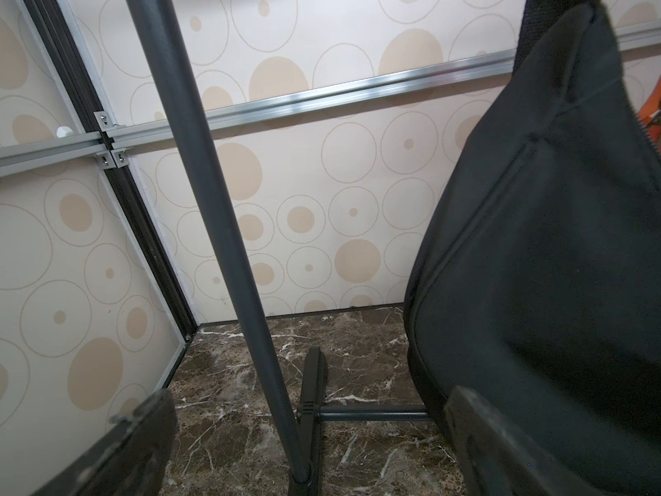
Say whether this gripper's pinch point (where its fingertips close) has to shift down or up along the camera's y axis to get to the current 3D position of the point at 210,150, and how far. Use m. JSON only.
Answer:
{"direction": "up", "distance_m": 0.106}

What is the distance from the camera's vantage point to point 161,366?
59.2 cm

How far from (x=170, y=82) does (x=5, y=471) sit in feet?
1.555

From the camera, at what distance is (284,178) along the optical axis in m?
0.540

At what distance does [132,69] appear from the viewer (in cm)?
44.7

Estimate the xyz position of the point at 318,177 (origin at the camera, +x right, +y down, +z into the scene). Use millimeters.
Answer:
(-25, -129, 542)

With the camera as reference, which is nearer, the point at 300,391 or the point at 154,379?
the point at 300,391

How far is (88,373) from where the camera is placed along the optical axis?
1.379ft

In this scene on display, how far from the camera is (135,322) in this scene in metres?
0.531

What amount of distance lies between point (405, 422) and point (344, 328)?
0.207 m

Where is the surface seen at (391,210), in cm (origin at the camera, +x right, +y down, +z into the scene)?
(12.3, -7.2, 57.9)

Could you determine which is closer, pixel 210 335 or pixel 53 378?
pixel 53 378

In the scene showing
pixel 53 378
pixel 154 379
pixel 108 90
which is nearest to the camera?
pixel 53 378

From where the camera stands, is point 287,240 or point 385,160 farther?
point 287,240

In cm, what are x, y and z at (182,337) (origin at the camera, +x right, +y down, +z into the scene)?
(-37.1, 21.0, 67.0)

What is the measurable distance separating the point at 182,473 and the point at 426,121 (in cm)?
65.3

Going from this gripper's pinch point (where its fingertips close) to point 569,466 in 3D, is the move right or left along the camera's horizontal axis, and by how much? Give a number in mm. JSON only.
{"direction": "right", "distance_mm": 172}

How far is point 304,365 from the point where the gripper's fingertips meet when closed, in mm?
425

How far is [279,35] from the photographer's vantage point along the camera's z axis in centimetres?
43.5

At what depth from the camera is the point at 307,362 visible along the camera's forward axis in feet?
1.615

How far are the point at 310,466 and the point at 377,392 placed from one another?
163 mm

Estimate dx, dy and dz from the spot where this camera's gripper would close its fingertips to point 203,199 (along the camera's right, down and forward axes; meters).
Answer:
(-0.077, -0.080, 0.079)

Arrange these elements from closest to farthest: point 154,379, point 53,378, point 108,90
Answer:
point 53,378, point 108,90, point 154,379

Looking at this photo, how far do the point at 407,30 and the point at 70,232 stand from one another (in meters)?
0.610

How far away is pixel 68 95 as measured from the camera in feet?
1.412

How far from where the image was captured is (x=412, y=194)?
0.566 m

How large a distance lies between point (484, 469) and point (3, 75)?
61.4 cm
